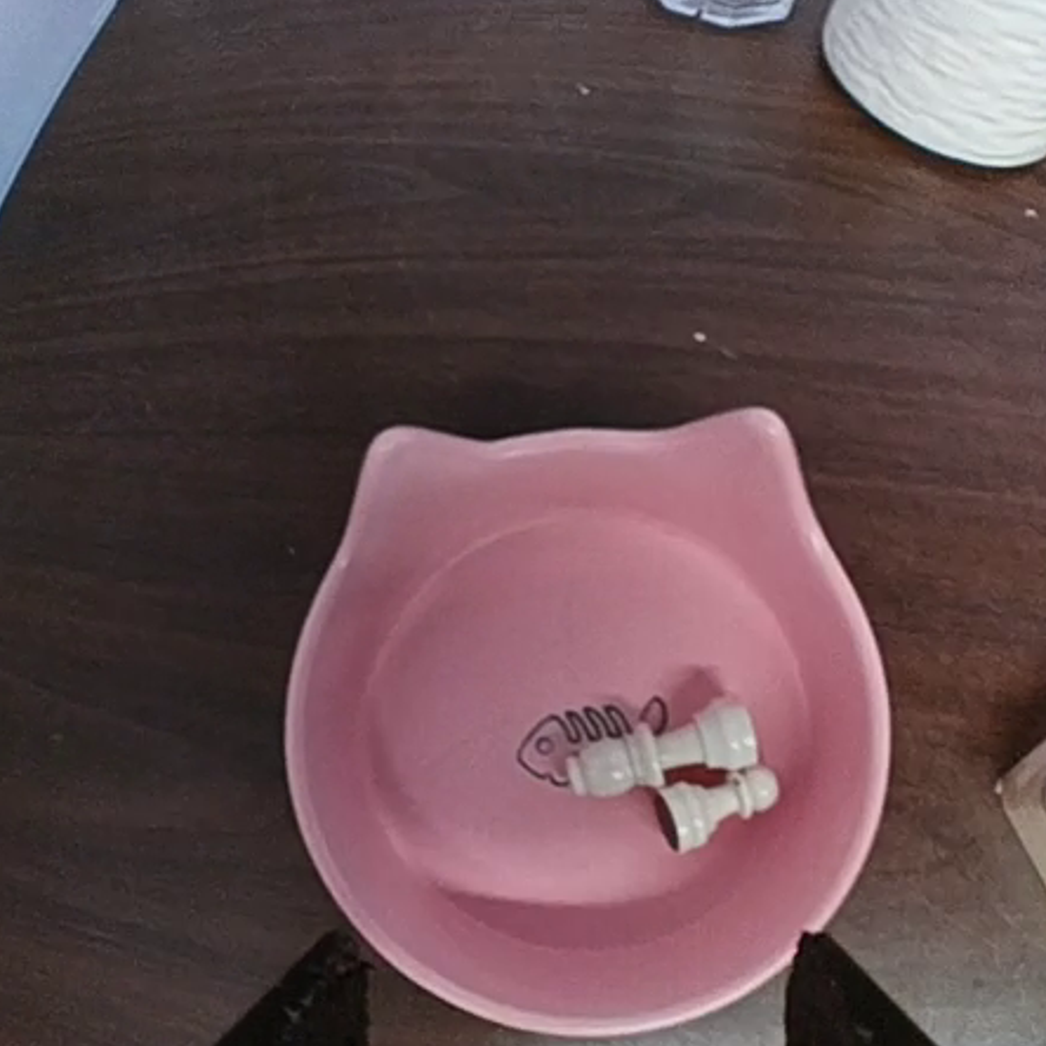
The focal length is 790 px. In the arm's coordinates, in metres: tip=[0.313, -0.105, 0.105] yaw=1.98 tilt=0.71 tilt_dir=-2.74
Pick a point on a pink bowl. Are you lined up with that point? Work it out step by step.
Pink bowl: at (573, 974)
Going straight down, the gripper lands at: (577, 894)
Error right in the picture ≈ 0.000 m
Error up in the picture ≈ -0.016 m
Picture right, in the arm's axes = (cos(yaw), sin(yaw)) = (cos(1.98), sin(1.98)) = (-0.398, 0.917)
Picture up, in the arm's axes = (-sin(yaw), cos(yaw)) = (-0.917, -0.398)
Move = error right * picture right + error up * picture up = 0.000 * (-0.398, 0.917) + (-0.016) * (-0.917, -0.398) = (0.015, 0.006) m
New position = tip + move = (0.313, -0.105) + (0.015, 0.006) = (0.328, -0.099) m
Length of the move = sqrt(0.015^2 + 0.006^2) = 0.016 m
Lined up (within 0.02 m)? 0.016 < 0.02, so yes
